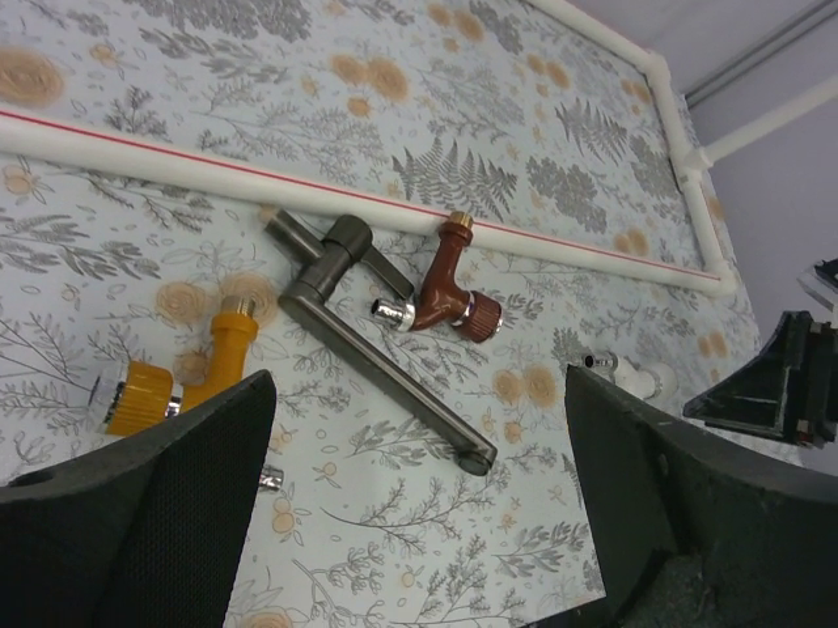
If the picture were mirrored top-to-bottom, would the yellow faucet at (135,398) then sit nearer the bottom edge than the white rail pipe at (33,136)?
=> no
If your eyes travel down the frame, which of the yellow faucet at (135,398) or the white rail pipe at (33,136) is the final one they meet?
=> the yellow faucet
